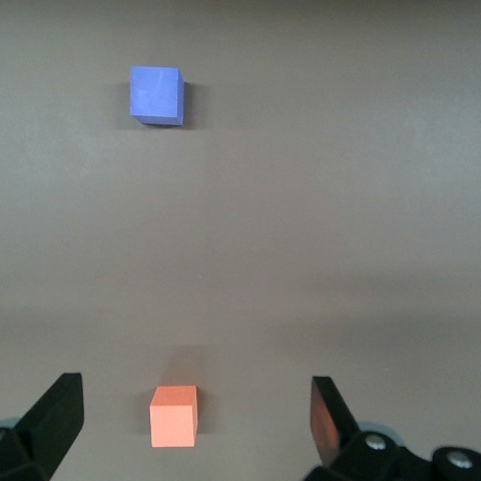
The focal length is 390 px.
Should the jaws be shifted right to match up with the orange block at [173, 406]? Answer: no
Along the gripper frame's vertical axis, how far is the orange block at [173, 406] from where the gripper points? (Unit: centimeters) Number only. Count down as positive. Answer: 21.2
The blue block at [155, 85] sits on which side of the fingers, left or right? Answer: left
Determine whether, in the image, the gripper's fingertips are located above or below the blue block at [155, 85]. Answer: below
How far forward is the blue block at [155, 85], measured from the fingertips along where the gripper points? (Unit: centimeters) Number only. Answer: 33.8
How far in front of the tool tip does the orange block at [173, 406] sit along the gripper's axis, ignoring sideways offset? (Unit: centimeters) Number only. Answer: 35.5
